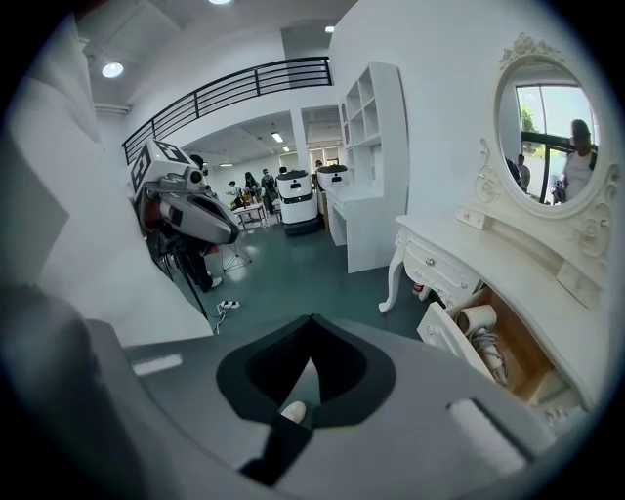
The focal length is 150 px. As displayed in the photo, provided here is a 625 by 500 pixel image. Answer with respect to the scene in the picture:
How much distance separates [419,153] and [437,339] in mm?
1266

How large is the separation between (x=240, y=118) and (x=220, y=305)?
11.887ft

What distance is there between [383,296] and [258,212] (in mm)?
3303

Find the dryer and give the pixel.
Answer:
(479, 321)

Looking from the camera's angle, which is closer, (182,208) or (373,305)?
(182,208)

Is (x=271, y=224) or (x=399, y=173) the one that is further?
(x=271, y=224)

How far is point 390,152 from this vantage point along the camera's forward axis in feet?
3.334

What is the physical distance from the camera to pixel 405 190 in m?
1.163

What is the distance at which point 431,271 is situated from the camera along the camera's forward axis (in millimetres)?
518

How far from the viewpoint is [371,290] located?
1.294m

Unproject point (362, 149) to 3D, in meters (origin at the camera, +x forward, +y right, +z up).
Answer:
(1.625, 0.634, 1.222)

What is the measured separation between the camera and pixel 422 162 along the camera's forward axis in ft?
2.928

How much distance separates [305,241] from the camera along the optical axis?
2.378 metres

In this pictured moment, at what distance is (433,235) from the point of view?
19.72 inches

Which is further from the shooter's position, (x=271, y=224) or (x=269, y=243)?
(x=271, y=224)

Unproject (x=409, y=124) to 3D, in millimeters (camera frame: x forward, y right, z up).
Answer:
(878, 801, 1007)

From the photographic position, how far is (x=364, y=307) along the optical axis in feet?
3.791

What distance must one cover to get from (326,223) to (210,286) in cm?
198.9
